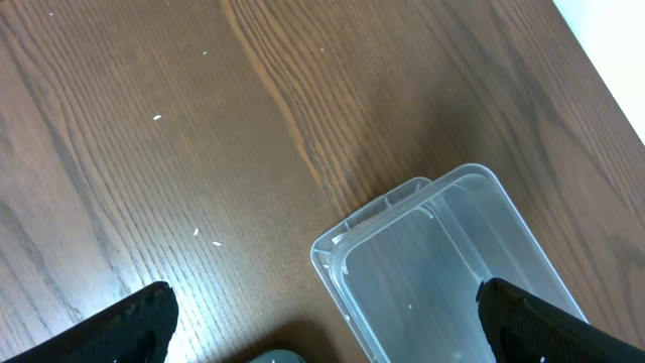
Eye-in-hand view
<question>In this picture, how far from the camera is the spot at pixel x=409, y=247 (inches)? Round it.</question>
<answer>12 in</answer>
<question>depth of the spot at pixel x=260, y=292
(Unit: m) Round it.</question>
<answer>0.29 m</answer>
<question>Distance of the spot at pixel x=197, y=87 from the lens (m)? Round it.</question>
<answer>0.31 m</answer>
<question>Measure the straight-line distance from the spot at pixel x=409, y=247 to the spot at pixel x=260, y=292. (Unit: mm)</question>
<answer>146 mm</answer>
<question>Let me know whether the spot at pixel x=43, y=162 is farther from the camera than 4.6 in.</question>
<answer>yes</answer>
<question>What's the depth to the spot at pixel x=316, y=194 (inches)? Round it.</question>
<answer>12 in</answer>
